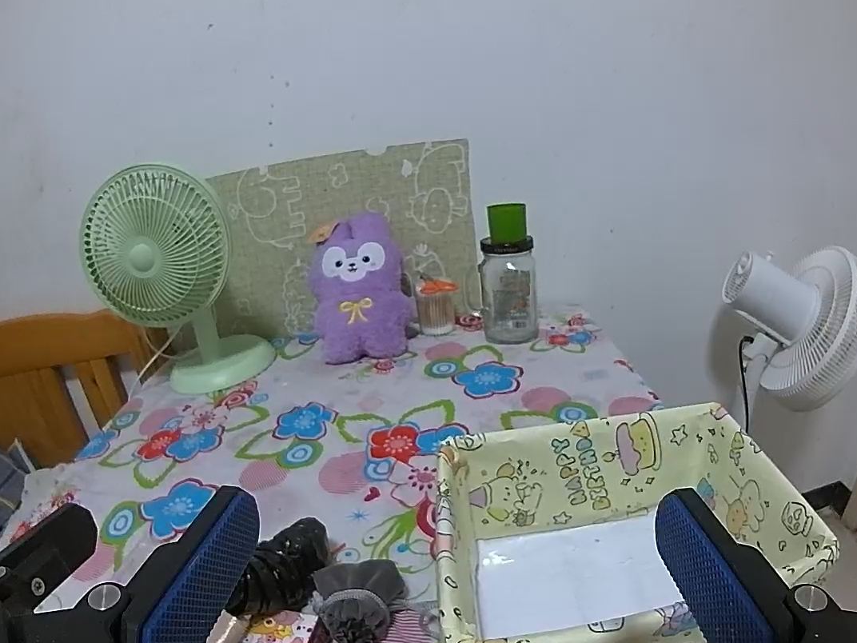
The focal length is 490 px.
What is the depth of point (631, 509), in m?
0.33
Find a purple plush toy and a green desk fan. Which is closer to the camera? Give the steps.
Purple plush toy: pixel (355, 276), depth ≈ 66.7 cm
Green desk fan: pixel (155, 229), depth ≈ 50.0 cm
Depths: 50.0 < 66.7
Answer: green desk fan
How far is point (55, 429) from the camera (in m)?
0.80
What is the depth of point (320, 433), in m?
0.51
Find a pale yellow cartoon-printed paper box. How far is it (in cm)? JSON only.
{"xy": [568, 485], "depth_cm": 31.6}
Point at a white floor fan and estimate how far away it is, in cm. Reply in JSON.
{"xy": [817, 319], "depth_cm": 62.6}
